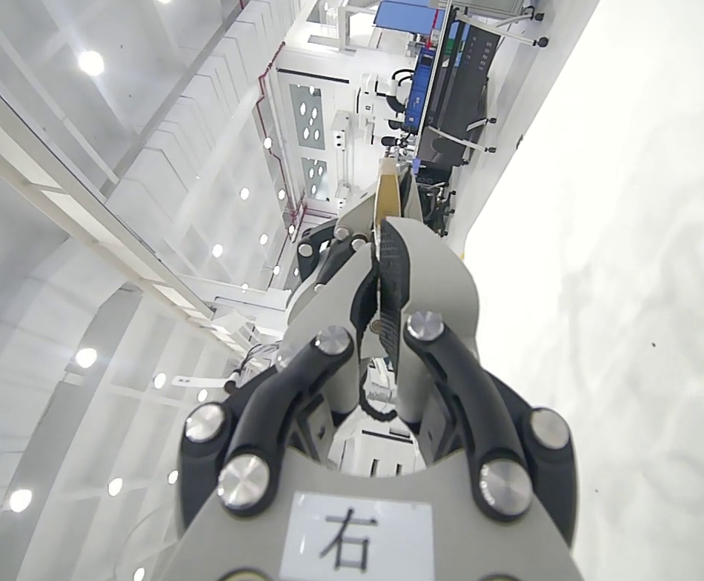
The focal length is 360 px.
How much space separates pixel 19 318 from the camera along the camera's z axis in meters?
2.774

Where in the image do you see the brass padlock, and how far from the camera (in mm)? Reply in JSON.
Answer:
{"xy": [387, 187], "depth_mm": 171}

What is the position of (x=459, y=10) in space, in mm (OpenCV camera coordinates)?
(819, -2102, 2365)

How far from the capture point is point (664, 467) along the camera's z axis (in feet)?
0.657

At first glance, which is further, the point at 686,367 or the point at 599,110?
the point at 599,110

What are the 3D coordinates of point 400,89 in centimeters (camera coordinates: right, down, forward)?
(58.2, -236.2, 389.4)

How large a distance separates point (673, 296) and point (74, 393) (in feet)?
14.669

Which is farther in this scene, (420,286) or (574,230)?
(574,230)

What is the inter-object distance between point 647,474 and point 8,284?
12.968ft

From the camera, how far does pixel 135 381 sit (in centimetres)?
426.1

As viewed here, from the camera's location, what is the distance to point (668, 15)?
0.679ft

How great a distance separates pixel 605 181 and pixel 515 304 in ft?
0.605

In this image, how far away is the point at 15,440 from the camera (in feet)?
9.553

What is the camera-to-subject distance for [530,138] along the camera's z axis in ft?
1.387

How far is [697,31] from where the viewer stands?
0.184 meters

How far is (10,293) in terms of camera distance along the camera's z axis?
9.255 feet

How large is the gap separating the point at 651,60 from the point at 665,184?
0.332 feet

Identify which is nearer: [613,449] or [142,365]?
[613,449]
